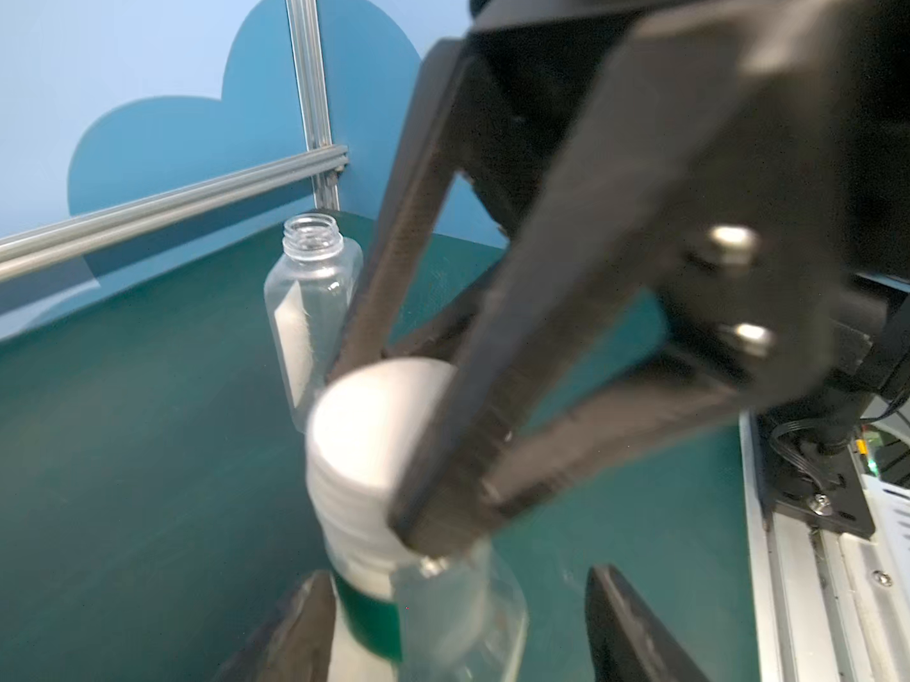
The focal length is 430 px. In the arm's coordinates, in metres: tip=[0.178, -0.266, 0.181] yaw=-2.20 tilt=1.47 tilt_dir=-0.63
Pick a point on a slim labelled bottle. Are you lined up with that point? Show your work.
Slim labelled bottle: pixel (310, 283)
Going straight down, the gripper lands at: (462, 576)
Gap right in the image ≈ -0.099 m
Gap up in the image ≈ 0.200 m
Image right, in the arm's axes = (cos(yaw), sin(yaw)) = (cos(-2.20), sin(-2.20)) = (-0.589, -0.808)
Image up, in the arm's axes = (-sin(yaw), cos(yaw)) = (0.808, -0.589)
Move = gap right × image right + gap up × image up = -0.099 × (-0.589, -0.808) + 0.200 × (0.808, -0.589) = (0.220, -0.038) m
Target = tip + move = (0.178, -0.266) + (0.220, -0.038) = (0.398, -0.304) m
Distance to move = √(0.220² + (-0.038)²) = 0.223 m
Lined up (within 0.02 m)? 0.223 ≥ 0.02, so no
